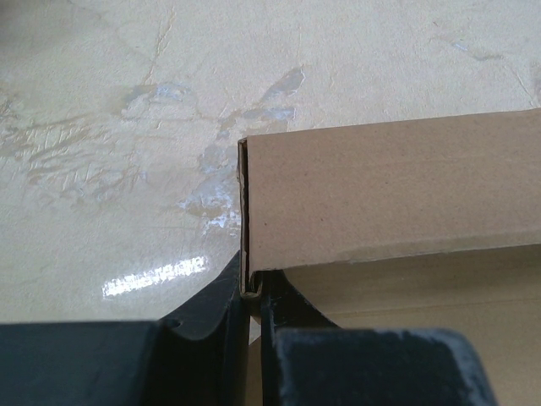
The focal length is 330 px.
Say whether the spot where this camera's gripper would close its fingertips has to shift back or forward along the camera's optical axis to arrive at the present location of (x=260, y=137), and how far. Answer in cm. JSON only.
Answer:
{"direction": "back", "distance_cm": 4.2}

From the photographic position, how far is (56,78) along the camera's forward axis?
0.716ft

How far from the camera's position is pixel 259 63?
21.6 centimetres

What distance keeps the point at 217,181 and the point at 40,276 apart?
11.5 centimetres

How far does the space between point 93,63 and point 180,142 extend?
8.7 cm

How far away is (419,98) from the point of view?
20.7 cm

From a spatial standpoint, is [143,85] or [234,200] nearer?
[234,200]

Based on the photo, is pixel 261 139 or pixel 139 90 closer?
pixel 261 139

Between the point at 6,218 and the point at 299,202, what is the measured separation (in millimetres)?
198

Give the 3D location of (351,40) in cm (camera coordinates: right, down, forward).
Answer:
(5.0, -11.1, 21.9)

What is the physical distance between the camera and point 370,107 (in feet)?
0.678

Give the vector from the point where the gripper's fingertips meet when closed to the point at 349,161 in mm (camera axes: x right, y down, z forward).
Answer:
(31, -38, -48)

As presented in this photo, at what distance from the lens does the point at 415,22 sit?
220 millimetres

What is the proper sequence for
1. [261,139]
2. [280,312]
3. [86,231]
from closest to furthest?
1. [280,312]
2. [261,139]
3. [86,231]

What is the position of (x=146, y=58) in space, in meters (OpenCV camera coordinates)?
(-0.087, -0.099, 0.220)

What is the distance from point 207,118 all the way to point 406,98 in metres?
0.126

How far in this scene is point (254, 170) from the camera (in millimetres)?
102

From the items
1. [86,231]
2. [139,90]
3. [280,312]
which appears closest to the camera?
[280,312]

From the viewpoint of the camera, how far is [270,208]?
9.5 centimetres

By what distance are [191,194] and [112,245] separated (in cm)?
5.4

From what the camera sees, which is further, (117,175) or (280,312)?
(117,175)

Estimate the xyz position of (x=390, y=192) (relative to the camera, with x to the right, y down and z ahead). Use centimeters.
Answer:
(3.3, -0.4, 9.4)

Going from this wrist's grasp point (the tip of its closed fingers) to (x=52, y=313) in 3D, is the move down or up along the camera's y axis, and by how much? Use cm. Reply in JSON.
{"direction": "down", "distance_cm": 3.6}

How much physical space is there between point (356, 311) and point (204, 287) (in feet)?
0.350

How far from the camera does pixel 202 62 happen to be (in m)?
0.218

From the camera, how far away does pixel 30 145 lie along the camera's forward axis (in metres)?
0.207

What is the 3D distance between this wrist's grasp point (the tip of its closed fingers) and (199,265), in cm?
5.3
